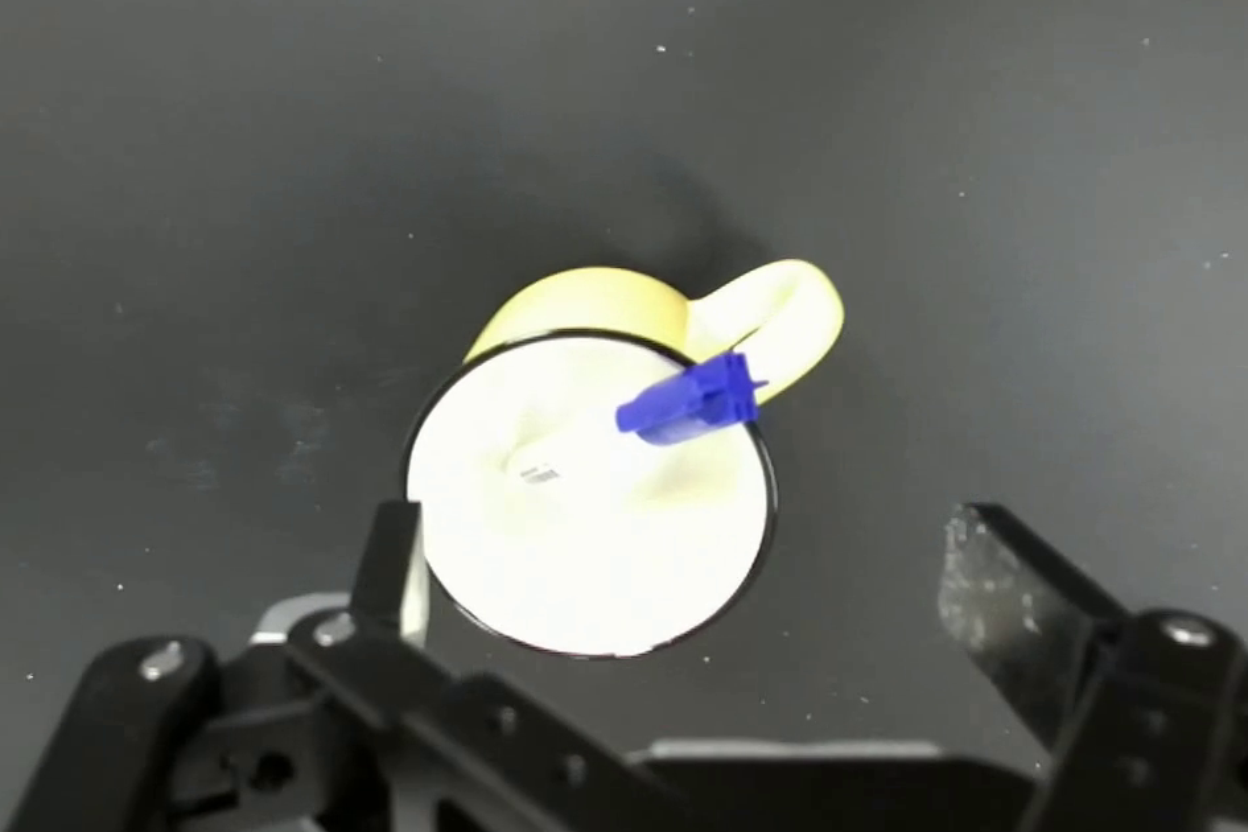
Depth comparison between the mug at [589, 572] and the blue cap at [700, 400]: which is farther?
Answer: mug
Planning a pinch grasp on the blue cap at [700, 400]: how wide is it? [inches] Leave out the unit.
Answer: 0.6
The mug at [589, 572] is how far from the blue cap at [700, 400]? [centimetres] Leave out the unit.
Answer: 6.8
